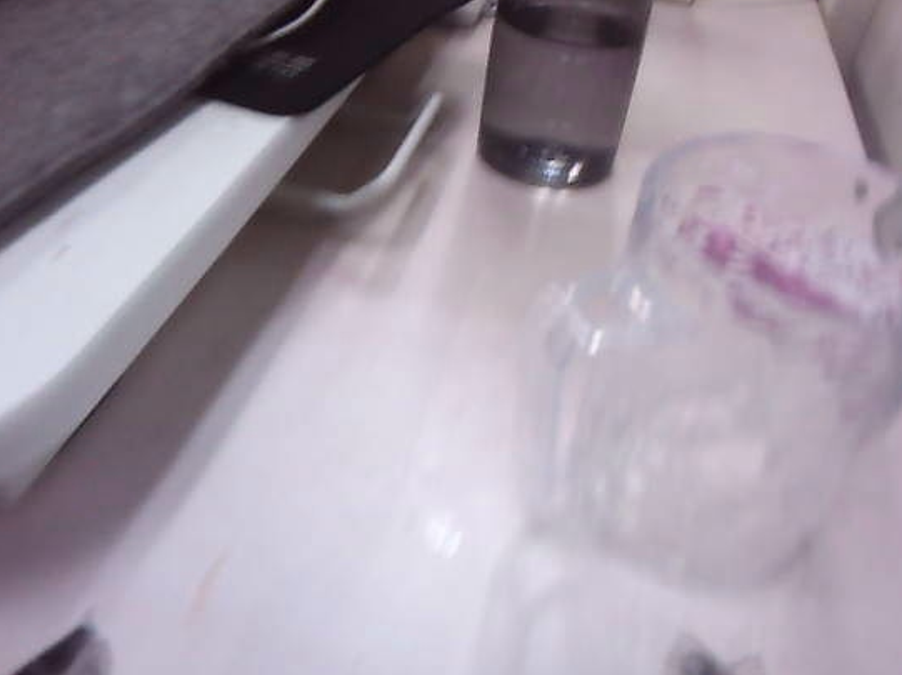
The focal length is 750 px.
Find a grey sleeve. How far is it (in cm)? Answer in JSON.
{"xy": [29, 100], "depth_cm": 24.2}
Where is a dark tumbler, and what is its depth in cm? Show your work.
Position in the image: (561, 67)
Opposite edges: (491, 47), (634, 80)
Span in pixels = √((634 - 491)² + (80 - 47)²) = 147 px
Real span ≈ 7.0 cm
Distance = focal length × real span / span in pixels = 750 × 7.0 / 147 = 35.7 cm
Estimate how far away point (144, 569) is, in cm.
20.9
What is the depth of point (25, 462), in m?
0.174
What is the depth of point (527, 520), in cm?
22.9
